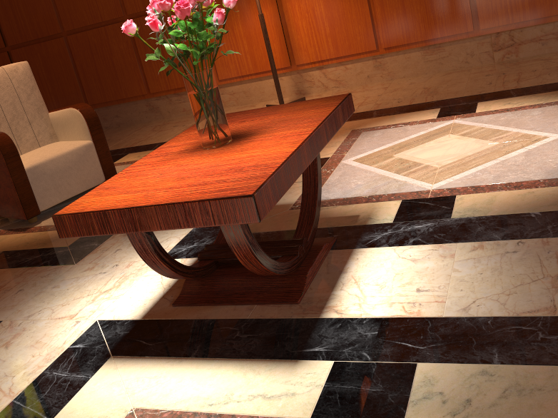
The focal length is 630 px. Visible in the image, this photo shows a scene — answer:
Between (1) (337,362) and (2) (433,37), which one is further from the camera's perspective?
(2) (433,37)

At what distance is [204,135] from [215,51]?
313 mm

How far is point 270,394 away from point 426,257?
85 centimetres

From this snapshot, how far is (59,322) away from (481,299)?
1.60 meters

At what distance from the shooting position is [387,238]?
8.36 ft

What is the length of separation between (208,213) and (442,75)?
3.94 meters

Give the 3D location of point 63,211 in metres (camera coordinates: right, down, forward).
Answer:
(-0.70, 0.01, 2.02)

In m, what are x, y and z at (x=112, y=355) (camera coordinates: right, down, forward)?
(-0.57, 0.50, 2.18)

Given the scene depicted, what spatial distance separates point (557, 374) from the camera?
5.27 feet

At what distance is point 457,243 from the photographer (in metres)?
2.37

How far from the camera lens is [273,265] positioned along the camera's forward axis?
2159mm

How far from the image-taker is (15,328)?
8.39ft

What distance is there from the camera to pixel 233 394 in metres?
1.82

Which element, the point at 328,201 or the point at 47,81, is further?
the point at 47,81

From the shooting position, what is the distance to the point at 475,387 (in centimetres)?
163

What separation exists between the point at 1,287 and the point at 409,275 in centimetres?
197

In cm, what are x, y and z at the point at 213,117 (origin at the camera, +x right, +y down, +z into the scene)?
(-24, -34, 230)

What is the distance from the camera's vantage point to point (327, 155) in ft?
12.6

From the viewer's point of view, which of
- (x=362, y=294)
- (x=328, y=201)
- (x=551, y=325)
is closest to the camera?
(x=551, y=325)

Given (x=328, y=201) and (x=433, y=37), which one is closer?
(x=328, y=201)

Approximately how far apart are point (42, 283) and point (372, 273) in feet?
5.22

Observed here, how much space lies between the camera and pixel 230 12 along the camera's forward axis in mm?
5735

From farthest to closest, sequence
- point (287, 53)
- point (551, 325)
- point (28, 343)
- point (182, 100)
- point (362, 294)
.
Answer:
point (182, 100) > point (287, 53) > point (28, 343) > point (362, 294) > point (551, 325)
